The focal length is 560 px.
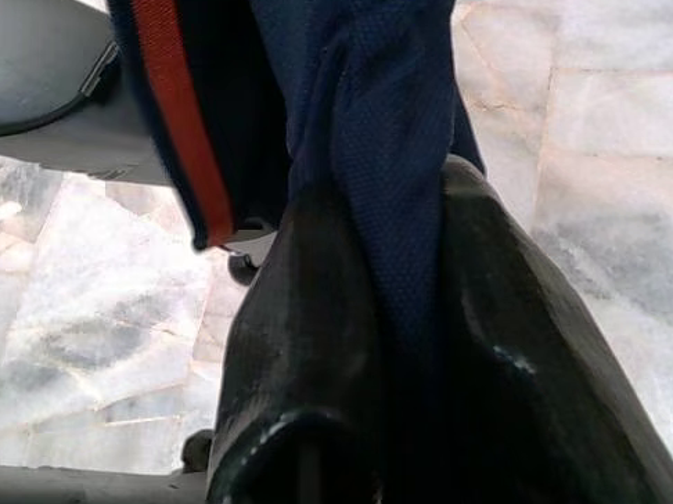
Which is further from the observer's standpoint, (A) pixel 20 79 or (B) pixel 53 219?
(B) pixel 53 219

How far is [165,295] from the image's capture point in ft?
2.989

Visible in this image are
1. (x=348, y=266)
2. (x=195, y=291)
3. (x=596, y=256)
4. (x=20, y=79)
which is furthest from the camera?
(x=195, y=291)

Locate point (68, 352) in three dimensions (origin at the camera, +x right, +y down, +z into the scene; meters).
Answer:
(-0.445, 0.166, 0.929)

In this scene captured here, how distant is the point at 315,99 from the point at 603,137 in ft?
2.628

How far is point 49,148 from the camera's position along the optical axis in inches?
9.77

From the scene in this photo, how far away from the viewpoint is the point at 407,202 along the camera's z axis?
6.5 cm

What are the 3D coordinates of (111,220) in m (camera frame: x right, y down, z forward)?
(-0.399, -0.056, 0.980)

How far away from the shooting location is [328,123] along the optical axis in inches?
2.85

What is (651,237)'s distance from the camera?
28.64 inches

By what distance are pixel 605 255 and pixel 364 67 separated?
755 mm

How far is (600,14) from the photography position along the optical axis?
31.85 inches

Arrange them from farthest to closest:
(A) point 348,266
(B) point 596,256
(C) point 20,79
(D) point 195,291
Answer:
(D) point 195,291 > (B) point 596,256 > (C) point 20,79 > (A) point 348,266

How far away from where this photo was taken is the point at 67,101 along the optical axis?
232 millimetres

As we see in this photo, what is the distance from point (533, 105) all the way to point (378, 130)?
0.809 m

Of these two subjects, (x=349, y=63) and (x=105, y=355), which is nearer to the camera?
(x=349, y=63)

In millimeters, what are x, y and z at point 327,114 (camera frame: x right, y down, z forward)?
(-1, -18, 72)

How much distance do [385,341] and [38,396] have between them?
101.8 centimetres

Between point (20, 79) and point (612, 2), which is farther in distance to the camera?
point (612, 2)

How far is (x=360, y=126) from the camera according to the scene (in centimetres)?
6.7

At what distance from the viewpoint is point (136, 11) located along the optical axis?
5.15 inches

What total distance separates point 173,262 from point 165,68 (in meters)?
0.816

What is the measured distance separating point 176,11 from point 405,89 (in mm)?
91
